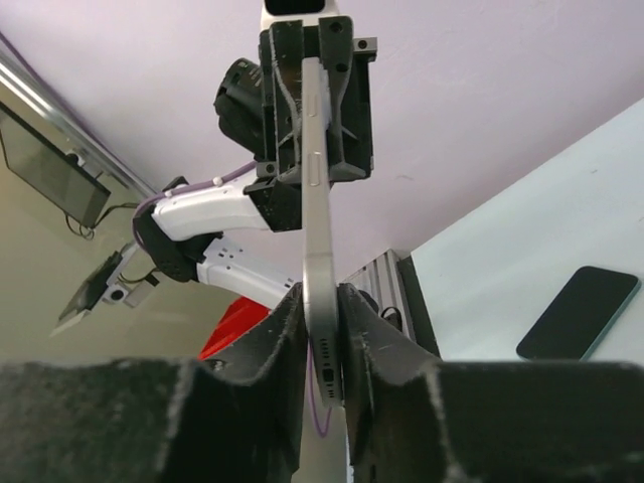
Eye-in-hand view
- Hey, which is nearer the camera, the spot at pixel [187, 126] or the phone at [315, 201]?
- the phone at [315, 201]
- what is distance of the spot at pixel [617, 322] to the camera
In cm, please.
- 41.9 cm
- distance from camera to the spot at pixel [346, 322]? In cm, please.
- 10.2 cm
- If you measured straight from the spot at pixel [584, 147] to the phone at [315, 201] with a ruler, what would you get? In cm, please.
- 72.1 cm
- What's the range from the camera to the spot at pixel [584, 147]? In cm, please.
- 66.4 cm
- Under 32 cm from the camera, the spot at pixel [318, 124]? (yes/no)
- yes
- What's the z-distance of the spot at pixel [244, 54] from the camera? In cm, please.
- 67.8 cm
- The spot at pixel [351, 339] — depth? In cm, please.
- 9.1 cm
